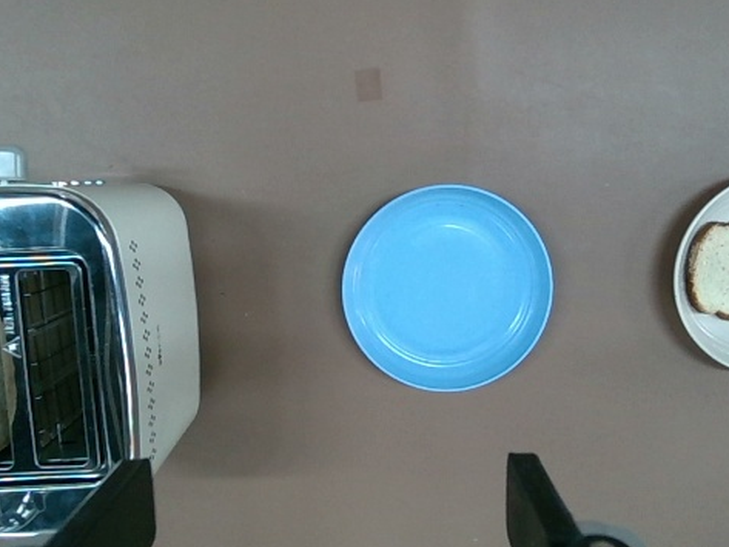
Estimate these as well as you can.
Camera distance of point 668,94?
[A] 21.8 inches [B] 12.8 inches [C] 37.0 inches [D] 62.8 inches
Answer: [A]
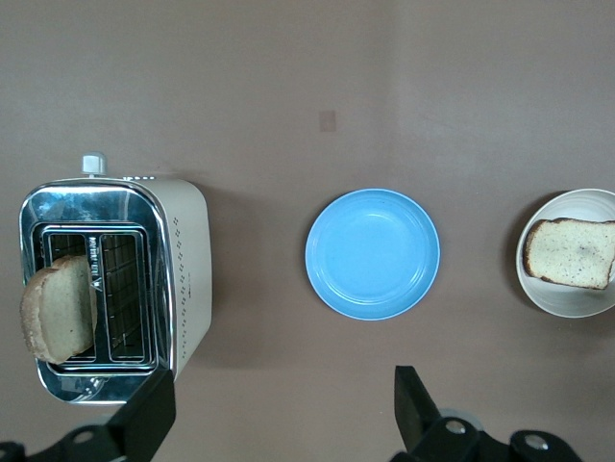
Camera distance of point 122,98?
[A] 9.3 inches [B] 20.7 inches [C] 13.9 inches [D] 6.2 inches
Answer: [B]
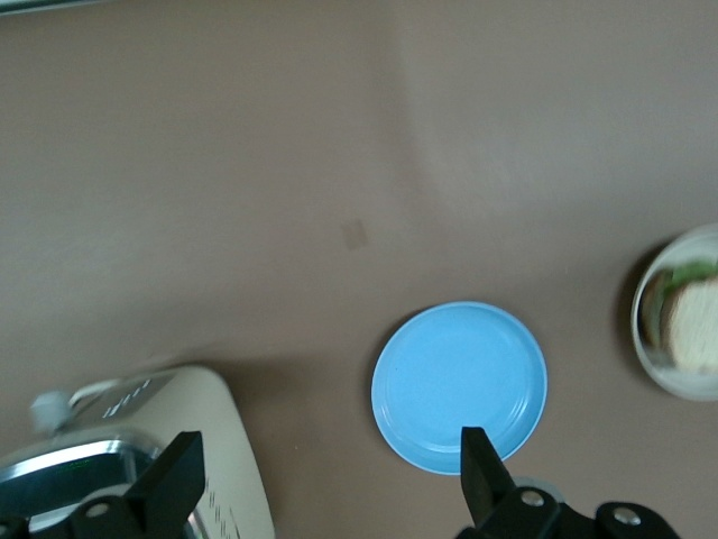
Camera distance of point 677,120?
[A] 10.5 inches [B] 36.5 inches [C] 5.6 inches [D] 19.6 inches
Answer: [D]
